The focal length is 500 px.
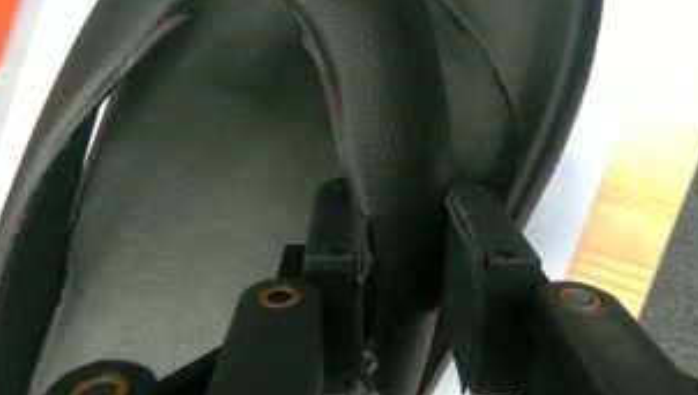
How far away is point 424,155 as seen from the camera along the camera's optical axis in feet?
0.332

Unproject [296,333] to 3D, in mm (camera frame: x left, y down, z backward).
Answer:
(7, 18, -67)

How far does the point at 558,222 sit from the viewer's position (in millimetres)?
190

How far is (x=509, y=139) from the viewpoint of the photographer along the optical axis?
0.158 m

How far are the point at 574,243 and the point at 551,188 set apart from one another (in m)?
0.023

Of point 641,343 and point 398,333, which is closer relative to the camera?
point 641,343

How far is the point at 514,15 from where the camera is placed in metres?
0.160

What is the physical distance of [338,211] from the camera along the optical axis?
101 mm

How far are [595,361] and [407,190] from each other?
4.9 centimetres

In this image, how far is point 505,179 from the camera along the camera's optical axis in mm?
157

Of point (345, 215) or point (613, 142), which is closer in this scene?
point (345, 215)

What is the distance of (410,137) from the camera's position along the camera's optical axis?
98mm

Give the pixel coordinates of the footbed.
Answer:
(197, 176)

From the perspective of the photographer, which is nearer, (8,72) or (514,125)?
(514,125)

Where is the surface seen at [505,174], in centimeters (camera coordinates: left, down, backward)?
(-4.9, -0.7, -15.7)

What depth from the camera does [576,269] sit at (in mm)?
190

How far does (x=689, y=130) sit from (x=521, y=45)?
9.7 centimetres

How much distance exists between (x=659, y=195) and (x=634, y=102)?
39mm
